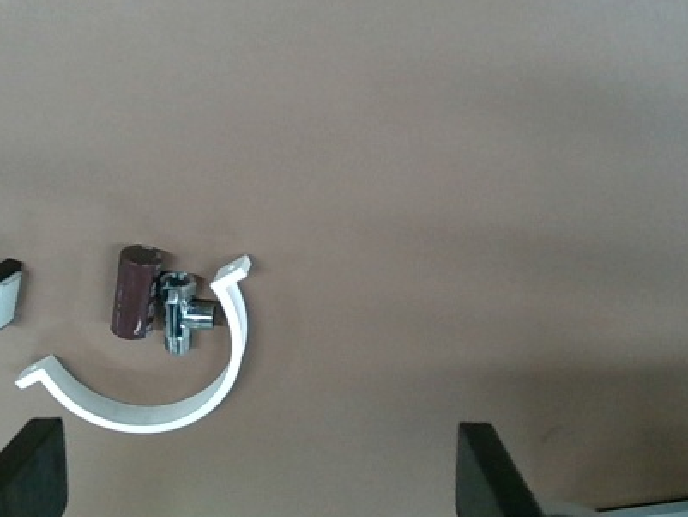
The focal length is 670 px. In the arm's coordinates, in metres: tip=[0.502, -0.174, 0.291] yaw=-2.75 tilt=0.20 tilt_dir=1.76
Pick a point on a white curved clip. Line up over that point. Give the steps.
White curved clip: at (115, 414)
Where the gripper would land: (303, 172)
Gap right in the image ≈ -0.147 m
Gap up in the image ≈ -0.185 m
Image right, in the arm's axes = (cos(yaw), sin(yaw)) = (cos(-2.75), sin(-2.75)) = (-0.924, -0.382)
Image up, in the arm's axes = (-sin(yaw), cos(yaw)) = (0.382, -0.924)
Move = gap right · image right + gap up · image up = -0.147 · (-0.924, -0.382) + (-0.185) · (0.382, -0.924) = (0.065, 0.227) m
Target = tip + move = (0.502, -0.174) + (0.065, 0.227) = (0.567, 0.053) m
Distance to move = √(0.065² + 0.227²) = 0.236 m
Lined up to begin with (within 0.02 m)? 0.236 ≥ 0.02, so no
